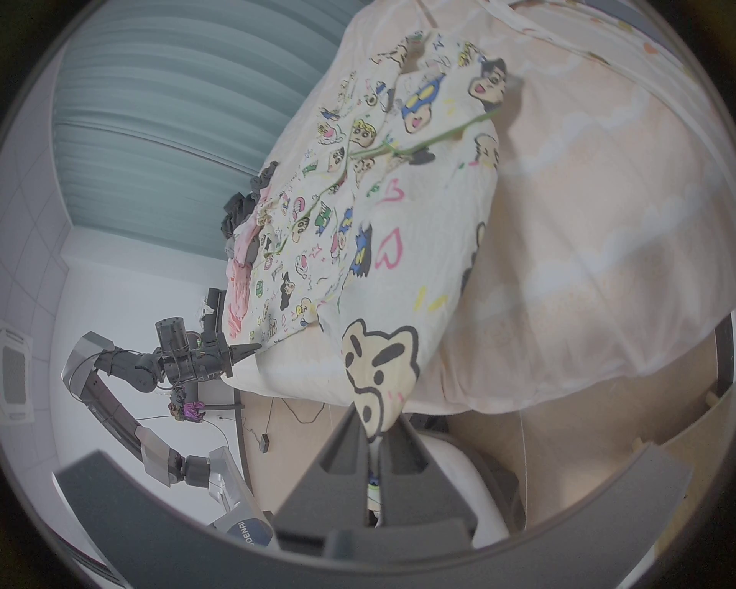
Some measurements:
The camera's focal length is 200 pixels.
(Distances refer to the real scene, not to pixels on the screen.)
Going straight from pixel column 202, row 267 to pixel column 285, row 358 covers two hundred eighty-nine centimetres.
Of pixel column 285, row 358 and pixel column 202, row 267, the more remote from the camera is pixel column 202, row 267.
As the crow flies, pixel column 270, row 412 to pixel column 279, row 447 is thirty-one centimetres.
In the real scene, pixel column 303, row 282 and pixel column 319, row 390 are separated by fifteen centimetres, point to point.
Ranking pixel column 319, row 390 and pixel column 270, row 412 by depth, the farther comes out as pixel column 270, row 412.
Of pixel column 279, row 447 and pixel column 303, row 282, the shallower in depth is pixel column 303, row 282.
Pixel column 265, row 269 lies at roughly forty-four centimetres from the camera.
